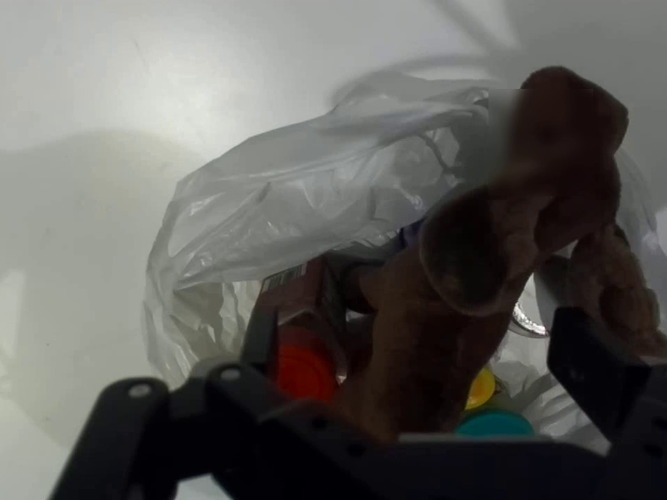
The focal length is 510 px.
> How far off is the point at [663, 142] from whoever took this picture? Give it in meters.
The depth is 0.303 m.
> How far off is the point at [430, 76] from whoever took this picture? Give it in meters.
The depth is 0.291 m.
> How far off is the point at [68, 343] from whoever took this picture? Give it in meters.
The depth is 0.370 m.
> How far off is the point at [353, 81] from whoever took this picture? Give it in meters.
The depth is 0.292 m.
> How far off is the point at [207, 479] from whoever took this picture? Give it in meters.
The depth is 0.422 m.
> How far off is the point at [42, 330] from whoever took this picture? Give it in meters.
The depth is 0.366 m.
